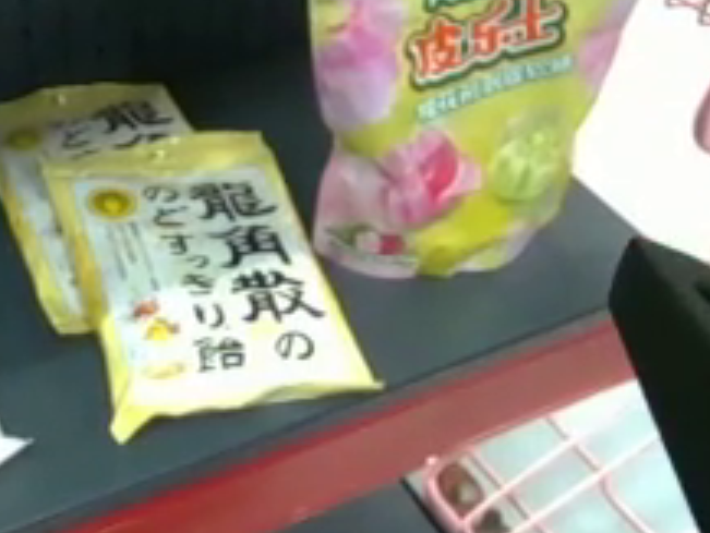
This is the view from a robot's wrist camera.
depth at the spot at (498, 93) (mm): 559
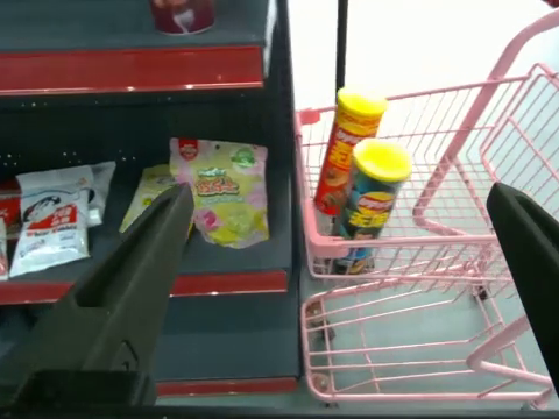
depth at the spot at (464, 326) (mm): 1105
